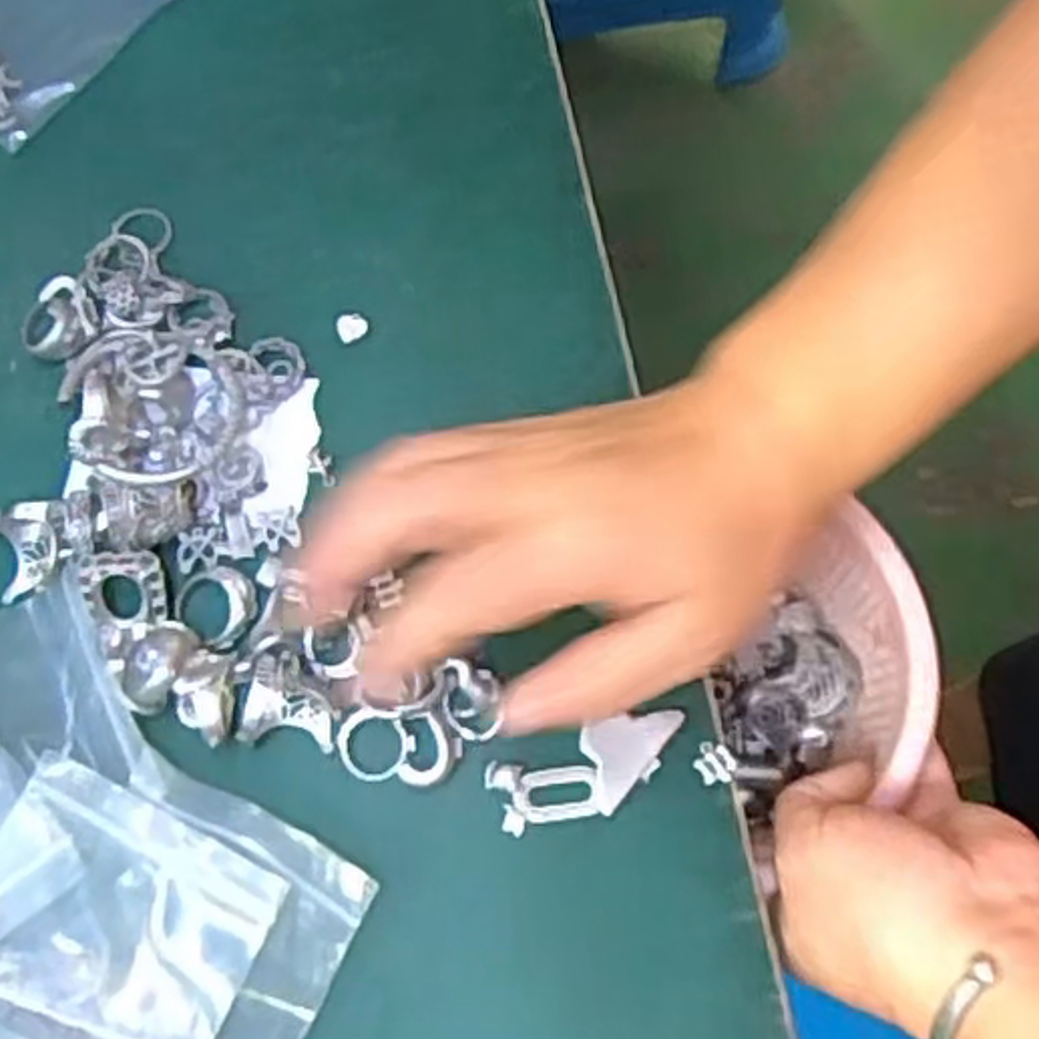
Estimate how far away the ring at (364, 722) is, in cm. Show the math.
Opposite edges: (335, 744), (414, 744)
True size ≈ 2.4 cm
Size in pixels = 414 - 335 = 79 px
Focal length ≈ 1190 px
Distance = focal length * true size / size in pixels = 1190 * 2.4 / 79 = 36.2 cm
